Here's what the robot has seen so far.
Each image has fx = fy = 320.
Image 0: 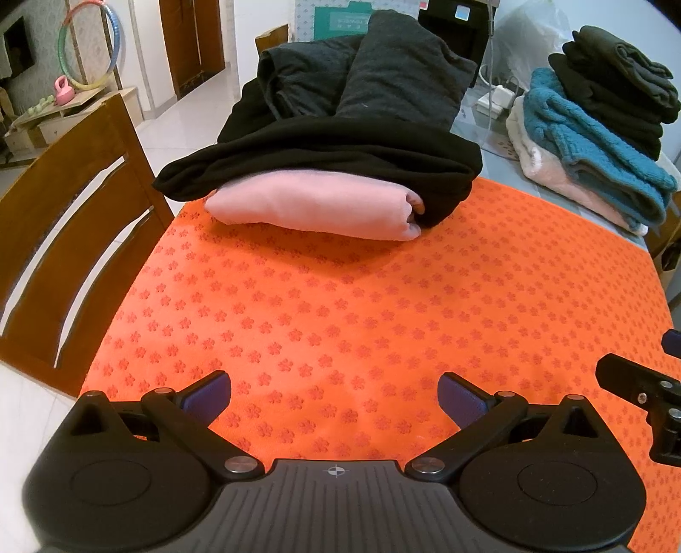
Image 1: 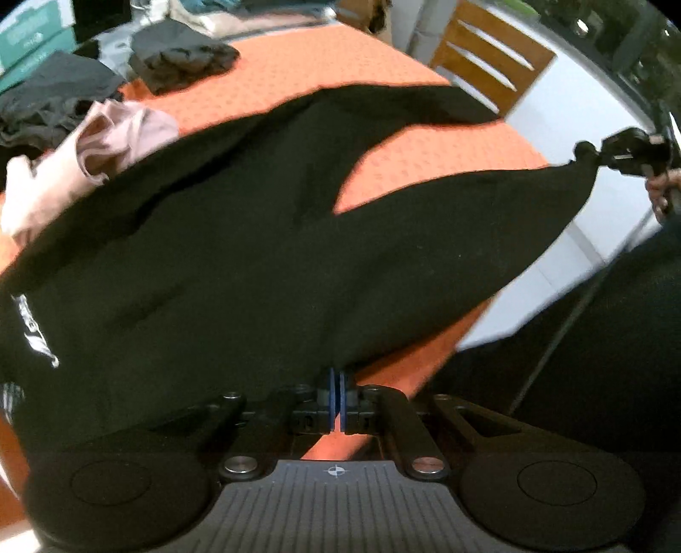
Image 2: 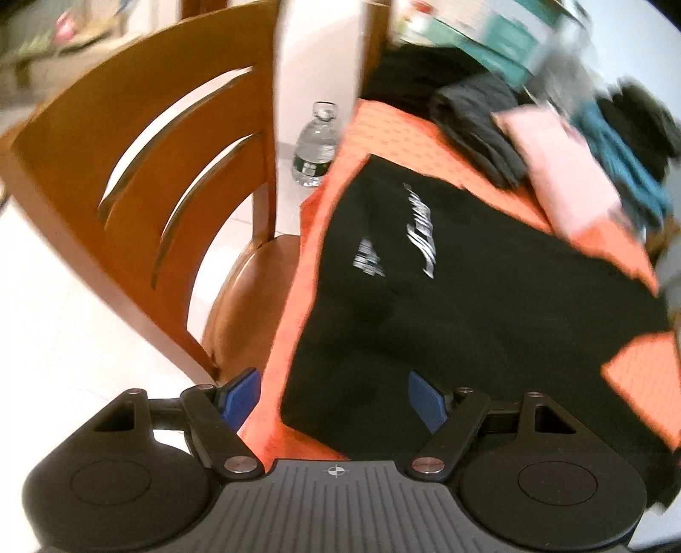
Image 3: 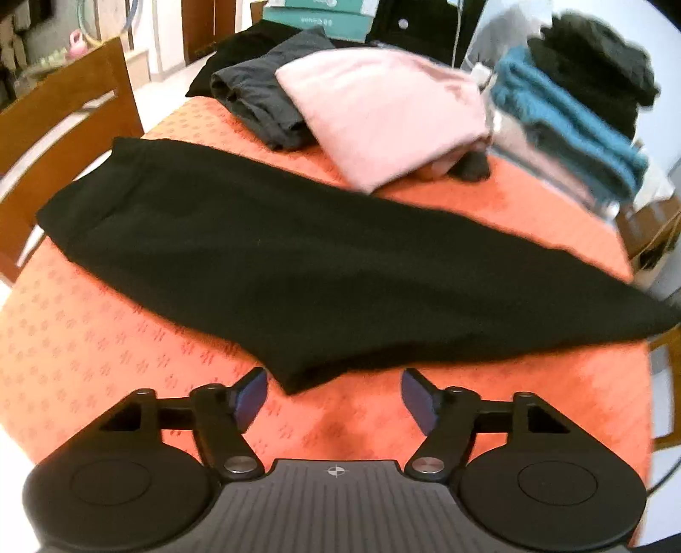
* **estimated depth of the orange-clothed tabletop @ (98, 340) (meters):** 0.205
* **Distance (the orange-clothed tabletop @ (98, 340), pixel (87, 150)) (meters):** 0.434
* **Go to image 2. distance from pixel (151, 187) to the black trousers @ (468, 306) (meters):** 0.316
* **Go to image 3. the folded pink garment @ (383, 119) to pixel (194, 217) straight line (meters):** 0.209
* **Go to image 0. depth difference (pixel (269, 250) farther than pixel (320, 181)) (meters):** 0.042
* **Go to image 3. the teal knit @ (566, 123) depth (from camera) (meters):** 0.359
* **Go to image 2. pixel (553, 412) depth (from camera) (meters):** 0.076
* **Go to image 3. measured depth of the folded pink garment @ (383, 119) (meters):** 0.290
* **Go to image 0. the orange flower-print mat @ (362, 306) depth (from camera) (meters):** 0.264
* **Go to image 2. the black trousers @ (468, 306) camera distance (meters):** 0.255
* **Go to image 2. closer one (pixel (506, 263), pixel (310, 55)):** pixel (506, 263)
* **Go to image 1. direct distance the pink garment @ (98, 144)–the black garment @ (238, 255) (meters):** 0.176
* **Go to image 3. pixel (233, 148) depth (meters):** 0.343
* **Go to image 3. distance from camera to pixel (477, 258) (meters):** 0.295
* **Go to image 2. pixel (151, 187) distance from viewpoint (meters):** 0.263
